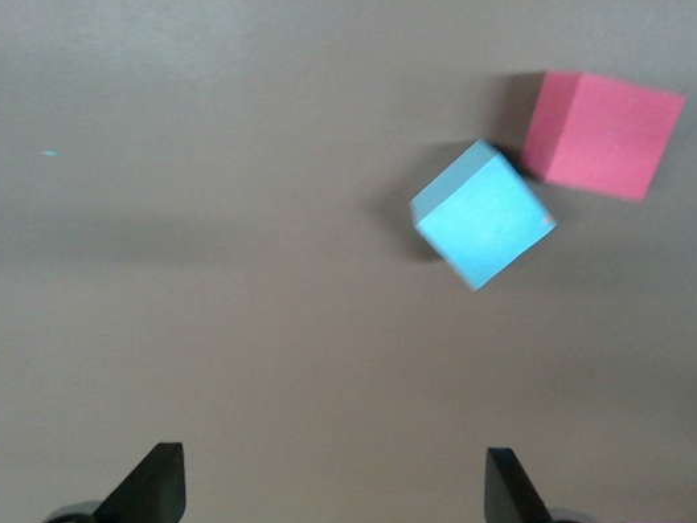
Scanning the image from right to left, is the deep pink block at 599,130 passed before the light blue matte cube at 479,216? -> Yes
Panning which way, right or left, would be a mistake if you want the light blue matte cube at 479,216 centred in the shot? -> Left
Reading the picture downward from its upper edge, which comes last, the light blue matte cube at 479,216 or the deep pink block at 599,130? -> The light blue matte cube
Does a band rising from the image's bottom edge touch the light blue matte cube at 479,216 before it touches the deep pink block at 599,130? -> Yes
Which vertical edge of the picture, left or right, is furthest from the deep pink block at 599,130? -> Left
